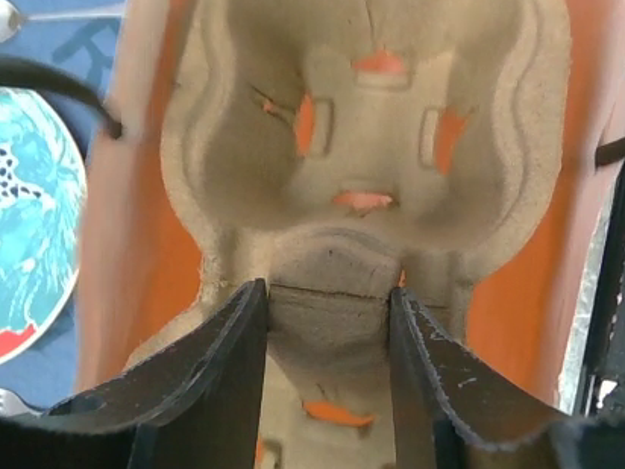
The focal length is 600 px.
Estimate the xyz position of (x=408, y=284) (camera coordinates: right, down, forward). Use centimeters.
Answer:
(2.4, 1.3, 14.9)

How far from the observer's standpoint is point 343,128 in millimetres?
195

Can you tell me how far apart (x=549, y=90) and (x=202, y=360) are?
0.104 m

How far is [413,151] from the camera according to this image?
0.621 feet

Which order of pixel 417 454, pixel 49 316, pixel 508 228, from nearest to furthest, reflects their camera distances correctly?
pixel 417 454, pixel 508 228, pixel 49 316

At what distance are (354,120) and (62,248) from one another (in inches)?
11.52

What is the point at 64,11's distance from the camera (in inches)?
17.11

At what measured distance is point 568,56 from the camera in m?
0.141

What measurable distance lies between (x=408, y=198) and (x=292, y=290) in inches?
2.23

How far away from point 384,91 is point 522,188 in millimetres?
69

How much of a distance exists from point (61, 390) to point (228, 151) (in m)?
0.337

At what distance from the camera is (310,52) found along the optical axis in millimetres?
191

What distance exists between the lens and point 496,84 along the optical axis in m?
0.144

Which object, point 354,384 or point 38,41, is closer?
point 354,384

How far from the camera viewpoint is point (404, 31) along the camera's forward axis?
178 mm

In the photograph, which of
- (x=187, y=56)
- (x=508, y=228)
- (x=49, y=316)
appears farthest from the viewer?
(x=49, y=316)

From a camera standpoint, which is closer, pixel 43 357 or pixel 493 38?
pixel 493 38

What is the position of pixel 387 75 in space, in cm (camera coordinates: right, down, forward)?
(2.5, -5.2, 19.2)

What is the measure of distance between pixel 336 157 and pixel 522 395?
125 millimetres

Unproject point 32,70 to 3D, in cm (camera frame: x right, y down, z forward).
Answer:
(-20.0, -11.8, 43.7)

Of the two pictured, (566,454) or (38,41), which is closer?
(566,454)

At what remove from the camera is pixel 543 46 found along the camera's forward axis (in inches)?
5.60

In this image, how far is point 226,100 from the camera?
162mm
